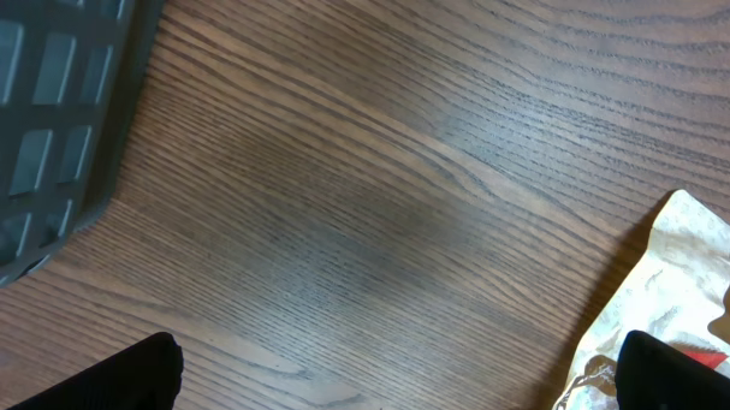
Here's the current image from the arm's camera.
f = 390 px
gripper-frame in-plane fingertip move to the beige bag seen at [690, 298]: right 15.0cm, down 4.7cm
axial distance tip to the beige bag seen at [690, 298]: 8.3cm
